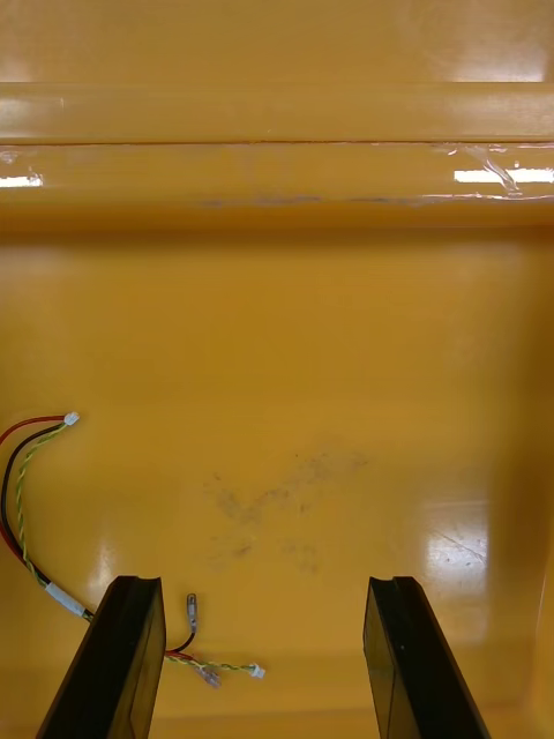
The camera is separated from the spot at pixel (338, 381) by 21.1 cm.
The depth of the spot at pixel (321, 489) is 22.3 cm.
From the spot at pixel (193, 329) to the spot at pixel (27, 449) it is 9.7 cm.
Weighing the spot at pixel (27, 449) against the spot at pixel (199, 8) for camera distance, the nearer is the spot at pixel (199, 8).
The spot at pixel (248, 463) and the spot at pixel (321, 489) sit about 3.8 cm from each other.
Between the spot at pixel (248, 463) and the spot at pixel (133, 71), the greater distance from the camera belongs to the spot at pixel (248, 463).
